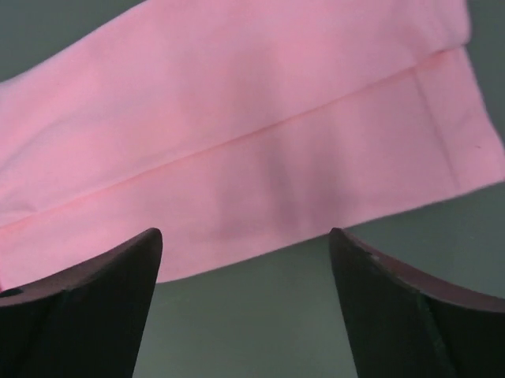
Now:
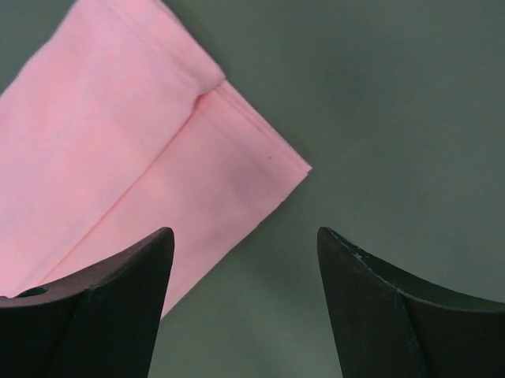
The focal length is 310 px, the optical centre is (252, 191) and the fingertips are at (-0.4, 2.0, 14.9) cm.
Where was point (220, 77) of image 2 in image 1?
[466, 40]
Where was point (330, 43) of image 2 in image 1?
out of view
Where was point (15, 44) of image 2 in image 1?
out of view
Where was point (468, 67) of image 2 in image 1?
out of view
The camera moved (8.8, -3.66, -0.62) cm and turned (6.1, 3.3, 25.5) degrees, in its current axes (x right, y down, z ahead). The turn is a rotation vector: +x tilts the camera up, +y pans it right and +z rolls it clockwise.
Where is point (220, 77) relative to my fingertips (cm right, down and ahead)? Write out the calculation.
Match in image 1: (466, 40)
Lens distortion: small
With the camera's turn undone = (466, 40) rotated by (-6.1, -3.3, -25.5) degrees = (360, 16)
Shift in x = 360 - 220 = 140 px
Pixels from centre = 360 - 252 = 108 px
Depth = (focal length * move right - pixels from centre * move ahead) / shift = (310 * 8.8 - 108 * (-0.62)) / 140 = (2728 - (-66.96)) / 140 = 2794.96 / 140 = 20.0 cm
Right of the camera = (x - centre x) * depth / focal length = (220 - 252) * 20.0 / 310 = -2.1 cm
Down from the camera = (y - centre y) * depth / focal length = (77 - 191) * 20.0 / 310 = -7.4 cm
Offset = (right, down, depth) - fingertips = (-2.1, -7.4, 20.0) - (-0.4, 2.0, 14.9) = (-1.7, -9.4, 5.1) cm
Between the fingers? no
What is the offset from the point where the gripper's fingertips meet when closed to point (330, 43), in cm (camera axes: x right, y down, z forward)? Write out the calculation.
Match in image 1: out of view, so can't triangulate
Estimated depth ~ 18.6 cm
Right of the camera = (x - centre x) * depth / focal length = (330 - 252) * 18.6 / 310 = 4.7 cm
Down from the camera = (y - centre y) * depth / focal length = (43 - 191) * 18.6 / 310 = -8.9 cm
Offset = (right, down, depth) - fingertips = (4.7, -8.9, 18.6) - (-0.4, 2.0, 14.9) = (5.1, -10.9, 3.7) cm
Between the fingers? no
